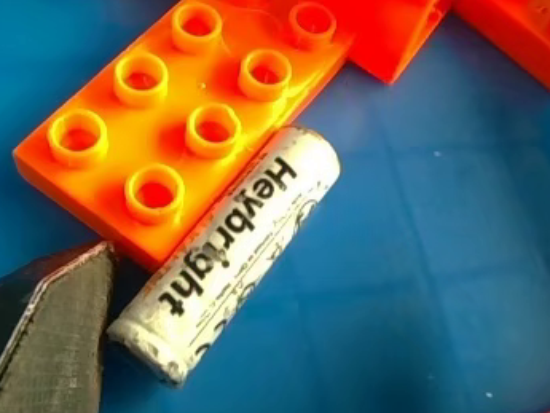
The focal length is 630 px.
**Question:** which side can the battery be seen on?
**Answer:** left

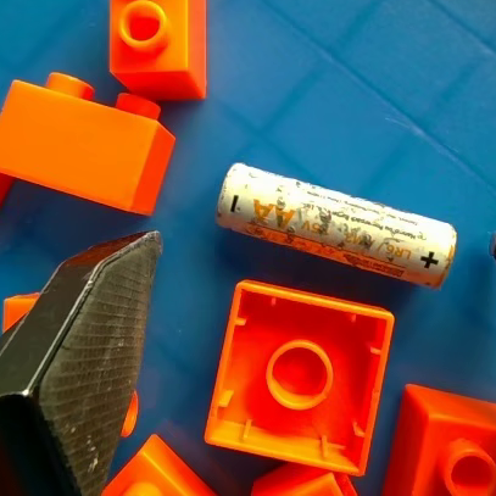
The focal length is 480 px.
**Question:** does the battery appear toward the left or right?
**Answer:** right

